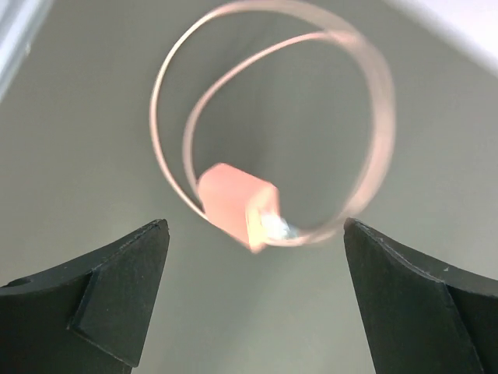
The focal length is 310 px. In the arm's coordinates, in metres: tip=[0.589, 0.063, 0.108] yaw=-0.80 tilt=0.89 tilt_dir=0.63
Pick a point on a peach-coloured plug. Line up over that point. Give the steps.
Peach-coloured plug: pixel (234, 196)
Going straight down, the gripper lands at: (243, 218)
Error right in the picture ~ -0.006 m
Error up in the picture ~ 0.014 m
Picture right, in the arm's axes = (cos(yaw), sin(yaw)) = (cos(-0.80), sin(-0.80)) = (0.697, -0.717)
Picture up, in the arm's axes = (-sin(yaw), cos(yaw)) = (0.717, 0.697)
Move = error right * picture right + error up * picture up = -0.006 * (0.697, -0.717) + 0.014 * (0.717, 0.697) = (0.006, 0.014) m
Target = tip + move = (0.589, 0.063) + (0.006, 0.014) = (0.595, 0.077) m
Distance to move = sqrt(0.006**2 + 0.014**2) = 0.015 m
Lined up already (within 0.02 m)? 0.015 < 0.02, so yes
